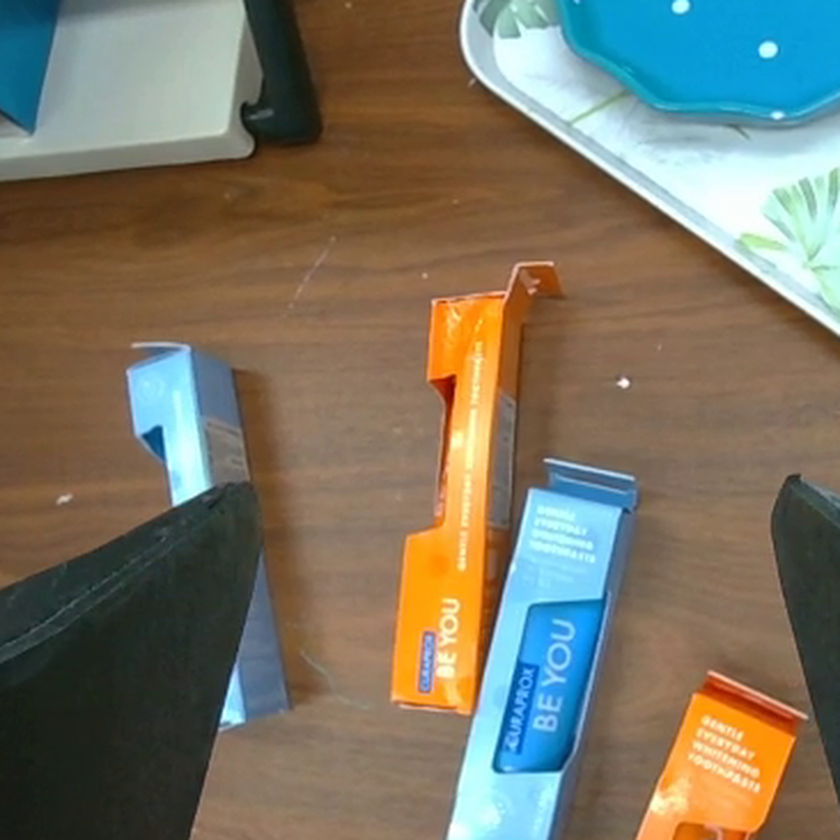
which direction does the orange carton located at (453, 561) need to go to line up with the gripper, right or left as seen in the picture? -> Right.
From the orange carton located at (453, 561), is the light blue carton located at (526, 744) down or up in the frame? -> Down.
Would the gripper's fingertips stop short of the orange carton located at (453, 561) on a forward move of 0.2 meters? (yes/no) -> No.
